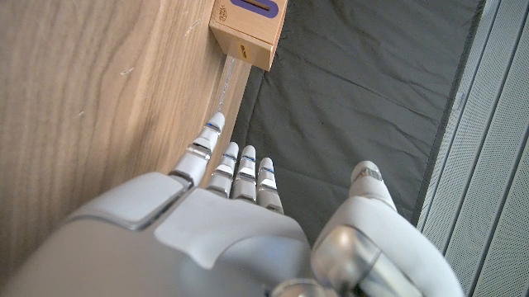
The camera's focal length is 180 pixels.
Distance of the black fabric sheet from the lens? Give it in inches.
28 inches.
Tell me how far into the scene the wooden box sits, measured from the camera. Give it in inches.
10 inches.
